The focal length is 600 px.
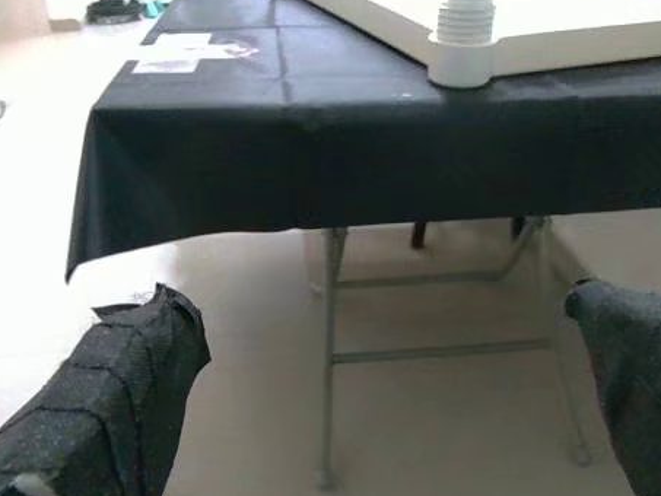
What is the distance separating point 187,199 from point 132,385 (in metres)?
0.417

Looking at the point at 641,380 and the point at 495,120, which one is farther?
the point at 495,120

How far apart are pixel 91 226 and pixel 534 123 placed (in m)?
0.349

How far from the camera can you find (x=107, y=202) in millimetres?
456

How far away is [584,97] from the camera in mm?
464

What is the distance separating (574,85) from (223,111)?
283mm

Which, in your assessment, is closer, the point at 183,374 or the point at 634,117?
the point at 183,374

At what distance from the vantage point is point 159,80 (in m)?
0.507

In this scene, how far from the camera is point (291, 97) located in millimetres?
472

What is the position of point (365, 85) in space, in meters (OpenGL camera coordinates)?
(0.029, 0.134, -0.494)

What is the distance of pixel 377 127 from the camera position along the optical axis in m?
0.464

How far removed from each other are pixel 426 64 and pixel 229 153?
21.0cm

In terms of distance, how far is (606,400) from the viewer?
0.092 m

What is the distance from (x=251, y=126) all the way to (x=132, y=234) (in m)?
0.128

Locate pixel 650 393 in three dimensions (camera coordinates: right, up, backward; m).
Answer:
(0.044, -0.020, -0.080)

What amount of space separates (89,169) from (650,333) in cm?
44.1

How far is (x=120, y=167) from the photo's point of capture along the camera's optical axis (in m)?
0.460

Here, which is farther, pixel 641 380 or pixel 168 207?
pixel 168 207

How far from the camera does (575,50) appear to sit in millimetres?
515

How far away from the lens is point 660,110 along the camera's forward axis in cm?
47.1

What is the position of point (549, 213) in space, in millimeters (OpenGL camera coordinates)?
(186, 29, -502)
